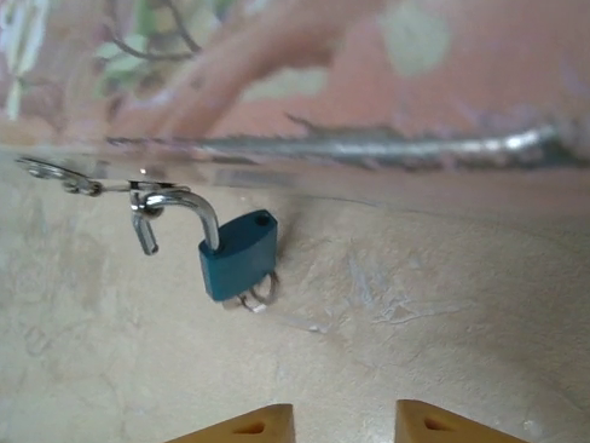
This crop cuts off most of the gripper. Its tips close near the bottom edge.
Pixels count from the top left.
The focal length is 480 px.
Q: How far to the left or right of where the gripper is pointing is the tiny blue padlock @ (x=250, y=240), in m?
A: left 0.029 meters
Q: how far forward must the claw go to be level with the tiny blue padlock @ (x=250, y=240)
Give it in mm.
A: 62 millimeters
